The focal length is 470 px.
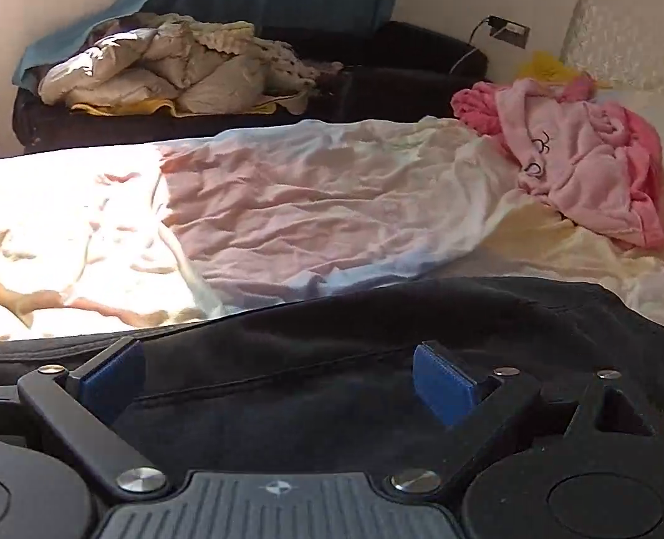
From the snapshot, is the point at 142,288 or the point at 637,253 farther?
the point at 637,253

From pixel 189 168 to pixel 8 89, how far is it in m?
1.071

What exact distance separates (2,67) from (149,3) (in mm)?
534

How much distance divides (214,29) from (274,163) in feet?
2.596

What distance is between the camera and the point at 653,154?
754 mm

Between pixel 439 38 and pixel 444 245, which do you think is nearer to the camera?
pixel 444 245

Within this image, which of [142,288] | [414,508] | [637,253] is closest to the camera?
[414,508]

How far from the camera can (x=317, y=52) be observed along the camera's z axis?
1771 mm

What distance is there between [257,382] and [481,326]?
7.62 inches

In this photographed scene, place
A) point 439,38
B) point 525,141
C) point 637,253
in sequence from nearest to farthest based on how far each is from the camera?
1. point 637,253
2. point 525,141
3. point 439,38

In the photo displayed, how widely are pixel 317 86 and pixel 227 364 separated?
1.348m

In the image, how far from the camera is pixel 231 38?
1.149 m

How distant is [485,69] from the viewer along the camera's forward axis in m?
1.557

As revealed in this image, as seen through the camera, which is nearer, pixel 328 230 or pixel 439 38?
pixel 328 230

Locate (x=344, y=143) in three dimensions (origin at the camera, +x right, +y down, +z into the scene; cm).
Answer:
(2.1, -19.3, 70.2)

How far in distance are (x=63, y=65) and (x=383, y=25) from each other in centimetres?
140.2

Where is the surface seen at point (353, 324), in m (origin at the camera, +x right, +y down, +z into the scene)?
(0.017, 0.042, 0.362)

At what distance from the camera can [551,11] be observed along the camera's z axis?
1297 millimetres

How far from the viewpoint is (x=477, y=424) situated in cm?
8.2

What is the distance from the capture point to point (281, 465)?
10.30 inches

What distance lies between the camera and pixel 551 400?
0.297 feet

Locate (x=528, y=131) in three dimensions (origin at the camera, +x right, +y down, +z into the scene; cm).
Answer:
(40.6, -27.0, 86.4)

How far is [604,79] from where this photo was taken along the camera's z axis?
1.138 metres
